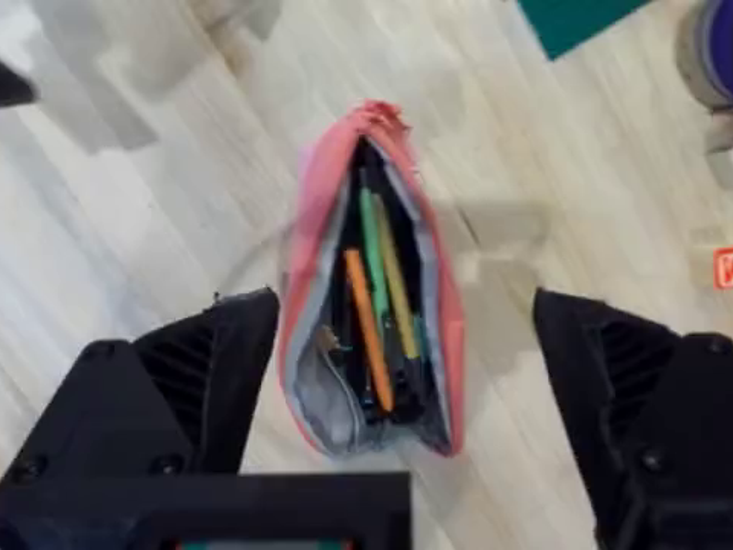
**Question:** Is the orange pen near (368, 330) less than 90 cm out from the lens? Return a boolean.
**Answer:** True

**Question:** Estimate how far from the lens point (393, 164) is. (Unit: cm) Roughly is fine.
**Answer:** 31

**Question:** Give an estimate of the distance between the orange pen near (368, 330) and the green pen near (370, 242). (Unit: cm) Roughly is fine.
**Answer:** 6

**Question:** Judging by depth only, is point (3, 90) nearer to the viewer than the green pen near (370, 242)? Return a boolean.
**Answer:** True

